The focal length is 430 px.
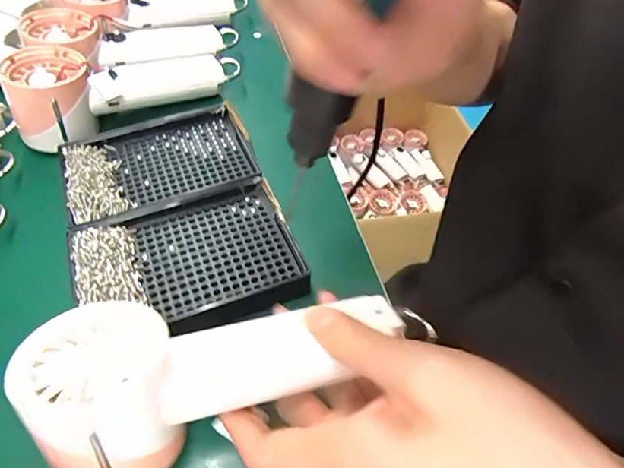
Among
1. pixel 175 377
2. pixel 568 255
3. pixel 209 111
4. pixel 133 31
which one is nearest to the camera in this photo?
pixel 175 377

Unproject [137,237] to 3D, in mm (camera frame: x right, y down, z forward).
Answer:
(-115, 2, 274)

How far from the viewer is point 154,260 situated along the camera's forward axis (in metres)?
0.264

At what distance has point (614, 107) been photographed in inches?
7.88

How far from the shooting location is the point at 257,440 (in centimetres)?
18.6

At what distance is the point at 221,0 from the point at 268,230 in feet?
1.085

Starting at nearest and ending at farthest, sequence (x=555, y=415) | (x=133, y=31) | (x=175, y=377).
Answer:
(x=555, y=415) → (x=175, y=377) → (x=133, y=31)

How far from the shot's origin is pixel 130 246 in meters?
0.268

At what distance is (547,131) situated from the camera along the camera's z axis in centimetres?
23.2

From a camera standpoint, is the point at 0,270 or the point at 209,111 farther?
the point at 209,111

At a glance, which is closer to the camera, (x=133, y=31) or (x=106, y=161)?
(x=106, y=161)

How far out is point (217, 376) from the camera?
0.199m

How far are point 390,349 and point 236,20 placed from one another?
433 millimetres

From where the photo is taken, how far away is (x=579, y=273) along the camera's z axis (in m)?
0.230

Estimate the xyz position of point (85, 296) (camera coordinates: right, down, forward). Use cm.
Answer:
(-13.0, 3.6, 23.5)

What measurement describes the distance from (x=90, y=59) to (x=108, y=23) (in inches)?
1.88

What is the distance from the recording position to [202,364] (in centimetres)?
20.2

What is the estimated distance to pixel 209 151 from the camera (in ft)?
1.077

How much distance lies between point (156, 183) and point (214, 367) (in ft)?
0.518

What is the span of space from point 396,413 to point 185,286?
14.6 centimetres

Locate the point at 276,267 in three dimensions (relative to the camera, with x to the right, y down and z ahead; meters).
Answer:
(-0.023, 0.021, 0.268)

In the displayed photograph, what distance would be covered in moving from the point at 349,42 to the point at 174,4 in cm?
40.1

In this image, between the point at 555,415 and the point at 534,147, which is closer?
the point at 555,415
